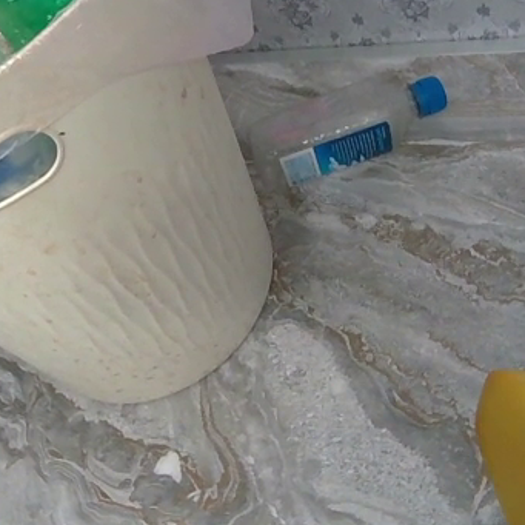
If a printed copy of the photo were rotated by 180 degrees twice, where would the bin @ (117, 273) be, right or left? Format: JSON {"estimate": "left"}
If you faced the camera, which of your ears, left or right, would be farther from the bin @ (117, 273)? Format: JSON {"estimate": "left"}
